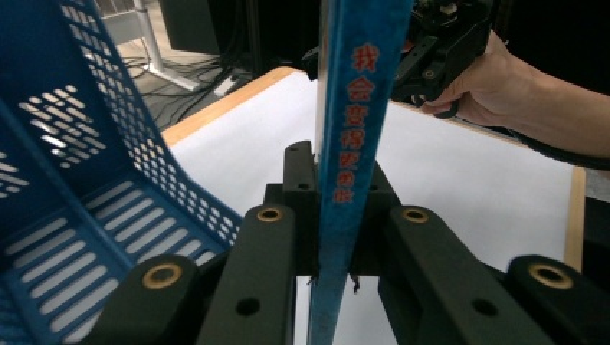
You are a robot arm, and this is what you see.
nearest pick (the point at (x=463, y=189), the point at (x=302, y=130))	point at (x=463, y=189)
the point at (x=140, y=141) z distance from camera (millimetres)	334
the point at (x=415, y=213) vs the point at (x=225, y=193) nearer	point at (x=415, y=213)
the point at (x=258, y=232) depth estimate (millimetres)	70
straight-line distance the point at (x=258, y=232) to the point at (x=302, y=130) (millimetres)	444
